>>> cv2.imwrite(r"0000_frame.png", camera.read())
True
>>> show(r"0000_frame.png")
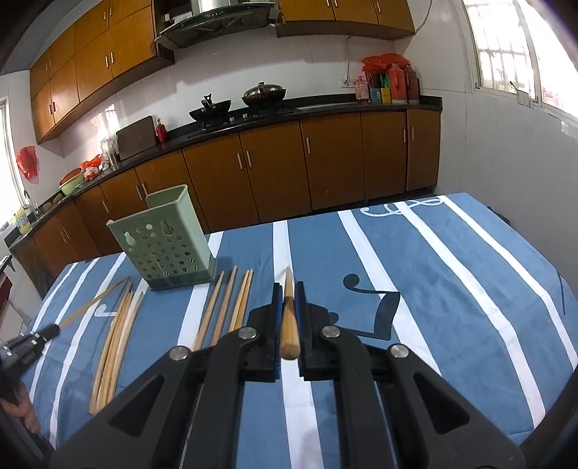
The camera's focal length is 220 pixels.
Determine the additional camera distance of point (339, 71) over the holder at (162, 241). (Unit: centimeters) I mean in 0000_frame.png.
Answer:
Approximately 124 cm.
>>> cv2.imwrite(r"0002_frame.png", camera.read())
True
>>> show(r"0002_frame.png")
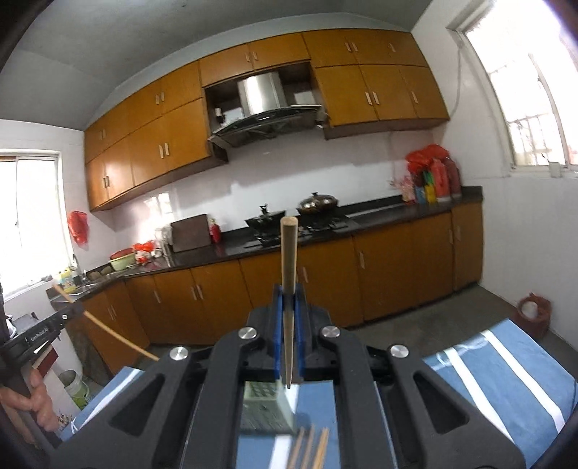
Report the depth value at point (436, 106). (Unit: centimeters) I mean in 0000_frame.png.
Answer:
Approximately 122 cm.
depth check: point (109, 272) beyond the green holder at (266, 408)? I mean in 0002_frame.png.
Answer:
Yes.
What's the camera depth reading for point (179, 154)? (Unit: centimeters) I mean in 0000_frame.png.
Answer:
Approximately 121 cm.
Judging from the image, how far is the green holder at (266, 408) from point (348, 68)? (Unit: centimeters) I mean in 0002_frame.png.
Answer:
Approximately 198 cm.
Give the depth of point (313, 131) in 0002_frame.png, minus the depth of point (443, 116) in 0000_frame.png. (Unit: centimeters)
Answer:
56 cm.
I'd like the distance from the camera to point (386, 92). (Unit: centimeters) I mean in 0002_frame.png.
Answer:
Approximately 135 cm.
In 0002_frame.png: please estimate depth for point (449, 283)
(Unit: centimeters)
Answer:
Approximately 138 cm.
